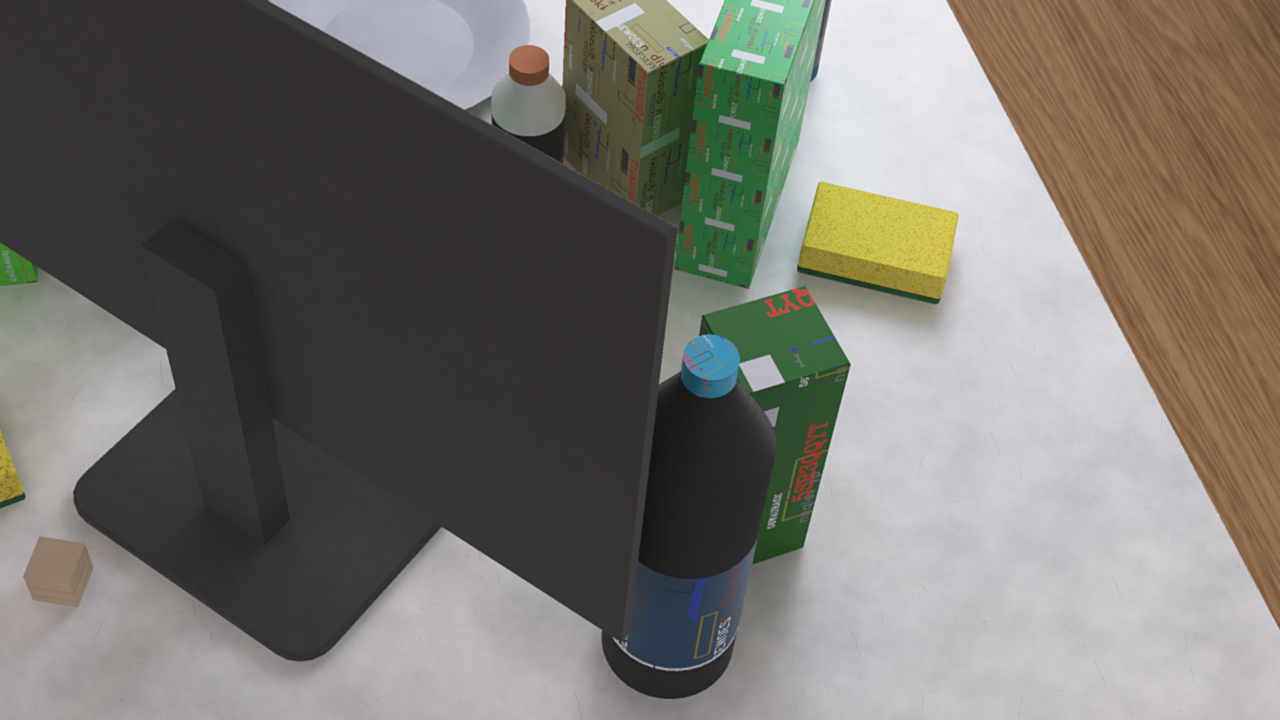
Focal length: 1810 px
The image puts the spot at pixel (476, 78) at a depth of 1.49 metres.
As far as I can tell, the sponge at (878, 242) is 1.38 metres from the camera.
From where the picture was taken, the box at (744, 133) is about 1.26 metres away.
